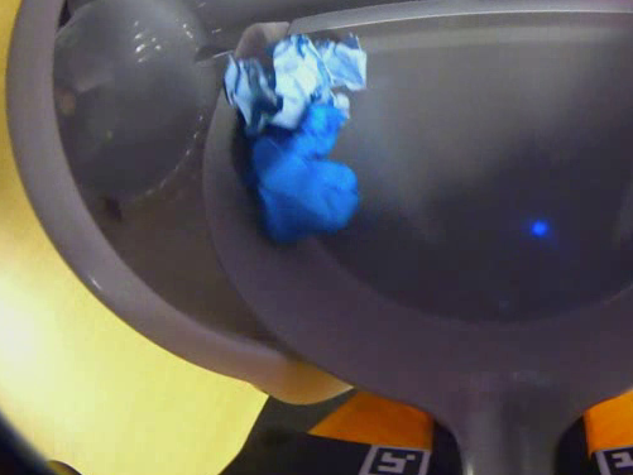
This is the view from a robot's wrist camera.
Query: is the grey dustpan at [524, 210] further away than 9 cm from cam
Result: Yes.
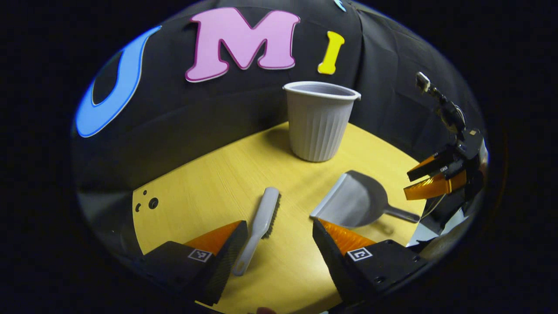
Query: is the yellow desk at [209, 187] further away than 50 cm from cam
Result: No.
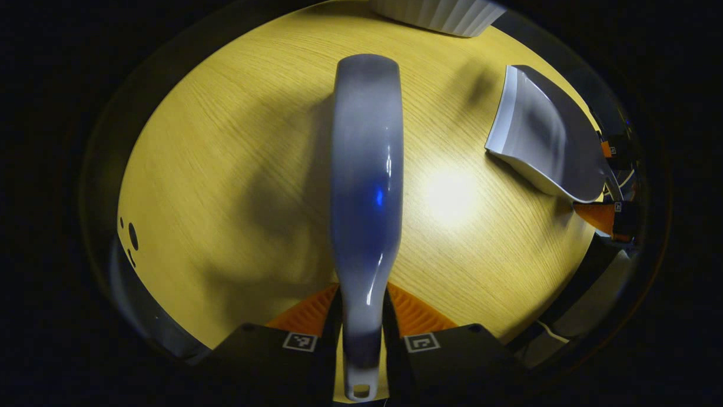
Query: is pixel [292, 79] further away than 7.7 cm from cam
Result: Yes.
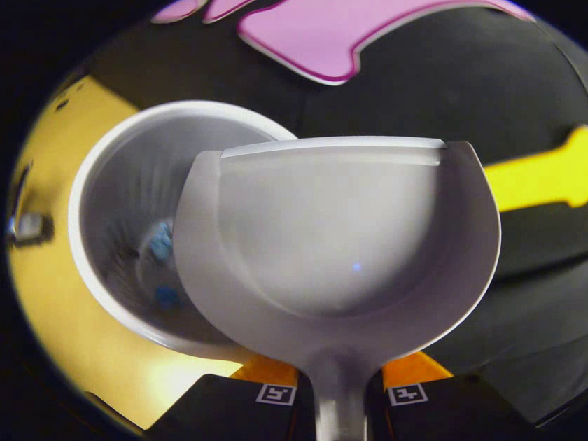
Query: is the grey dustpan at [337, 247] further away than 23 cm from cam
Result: No.
